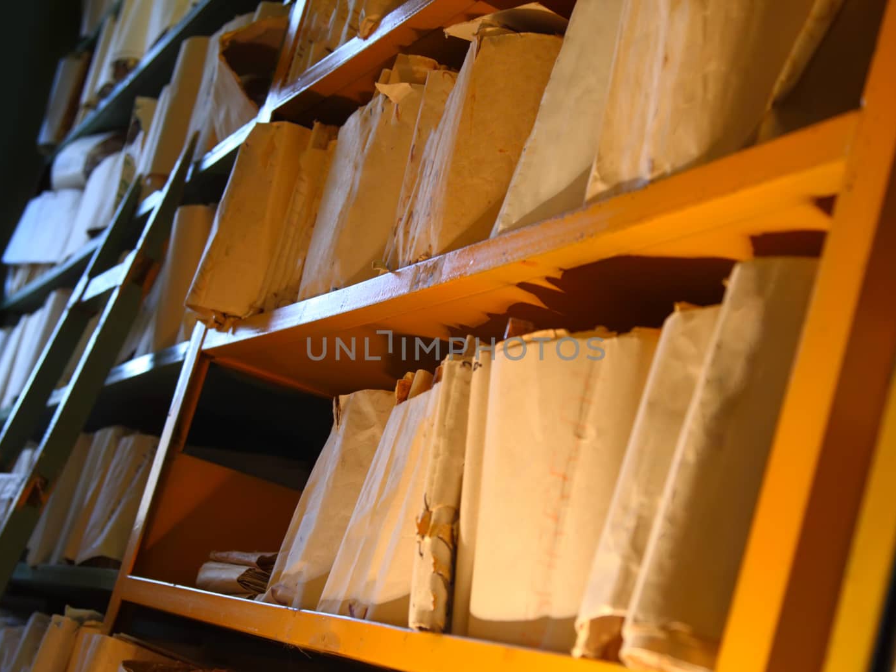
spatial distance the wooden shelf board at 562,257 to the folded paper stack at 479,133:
0.9 ft
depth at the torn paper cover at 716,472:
3.4 ft
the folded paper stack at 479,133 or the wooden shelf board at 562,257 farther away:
The folded paper stack
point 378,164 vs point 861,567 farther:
Point 378,164
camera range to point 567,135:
4.4 ft
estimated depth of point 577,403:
4.0 ft
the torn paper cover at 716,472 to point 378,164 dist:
2.9 ft
